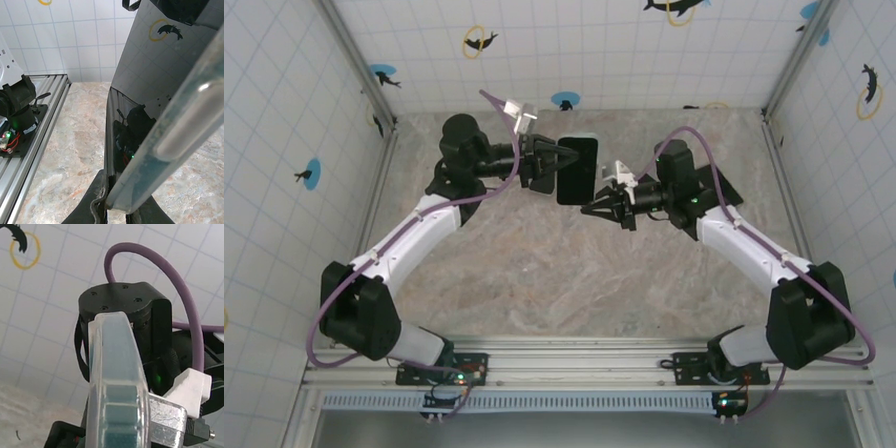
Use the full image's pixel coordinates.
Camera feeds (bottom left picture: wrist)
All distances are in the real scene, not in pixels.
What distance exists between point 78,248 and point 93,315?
48.5cm

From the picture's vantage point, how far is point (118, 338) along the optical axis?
0.083 m

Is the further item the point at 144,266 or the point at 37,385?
the point at 37,385

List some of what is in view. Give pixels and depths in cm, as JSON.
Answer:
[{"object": "case", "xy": [116, 408], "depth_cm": 6.2}]

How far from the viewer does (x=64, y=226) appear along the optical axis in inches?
25.98

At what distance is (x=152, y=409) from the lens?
15.2 cm

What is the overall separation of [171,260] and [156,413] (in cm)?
57.7

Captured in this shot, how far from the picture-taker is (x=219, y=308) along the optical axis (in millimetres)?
716

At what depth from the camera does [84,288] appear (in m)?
0.705

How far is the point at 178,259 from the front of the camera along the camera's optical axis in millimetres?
680

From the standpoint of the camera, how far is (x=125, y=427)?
0.198 ft

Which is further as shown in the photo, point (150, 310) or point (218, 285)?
point (218, 285)

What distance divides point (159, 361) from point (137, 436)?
211 millimetres

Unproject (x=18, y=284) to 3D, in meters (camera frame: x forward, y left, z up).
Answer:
(0.706, 0.214, 0.117)

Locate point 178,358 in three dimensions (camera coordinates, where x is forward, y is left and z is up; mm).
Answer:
(284, -61, -21)

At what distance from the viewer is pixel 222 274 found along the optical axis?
0.689m

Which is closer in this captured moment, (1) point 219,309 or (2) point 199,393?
(2) point 199,393

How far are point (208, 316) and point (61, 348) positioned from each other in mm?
358
